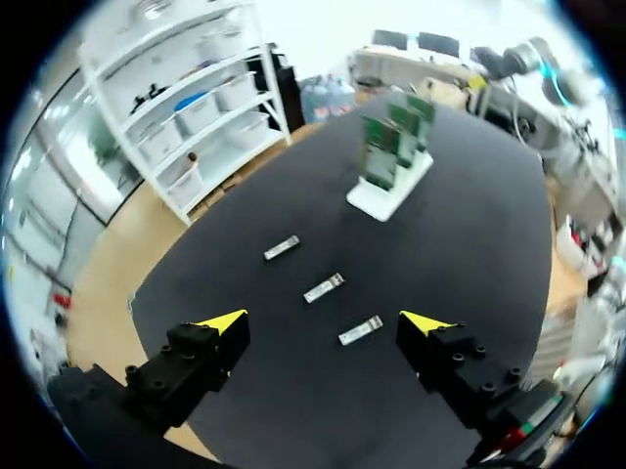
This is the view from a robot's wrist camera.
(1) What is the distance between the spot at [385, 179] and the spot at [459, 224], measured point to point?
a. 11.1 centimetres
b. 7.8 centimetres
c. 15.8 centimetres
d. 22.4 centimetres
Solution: c
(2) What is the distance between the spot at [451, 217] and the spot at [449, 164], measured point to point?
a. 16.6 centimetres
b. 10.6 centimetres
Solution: a
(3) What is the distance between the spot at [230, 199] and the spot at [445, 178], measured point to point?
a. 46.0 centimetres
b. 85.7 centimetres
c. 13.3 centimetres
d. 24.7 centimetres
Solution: a
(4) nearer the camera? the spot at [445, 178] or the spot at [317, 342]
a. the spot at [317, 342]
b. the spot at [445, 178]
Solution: a
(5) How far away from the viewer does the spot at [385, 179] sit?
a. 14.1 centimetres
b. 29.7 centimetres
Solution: b
